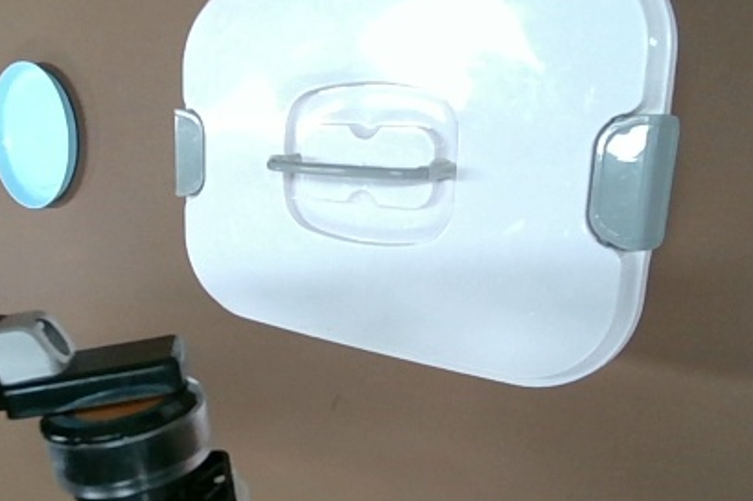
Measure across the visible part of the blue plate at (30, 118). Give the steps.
Physical span ≈ 18.3 cm
Edges: (34, 63), (34, 207)
Span in pixels = 207 − 63 = 144 px
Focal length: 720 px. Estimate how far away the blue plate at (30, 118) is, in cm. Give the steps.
Distance = focal length × physical span ÷ span in pixels = 720 × 18.3 ÷ 144 = 91.5 cm
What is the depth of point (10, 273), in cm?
104.4
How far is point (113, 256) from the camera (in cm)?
87.7
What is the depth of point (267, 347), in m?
0.74
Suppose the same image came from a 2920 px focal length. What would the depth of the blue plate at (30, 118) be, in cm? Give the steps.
Distance = focal length × physical span ÷ span in pixels = 2920 × 18.3 ÷ 144 = 371.1 cm
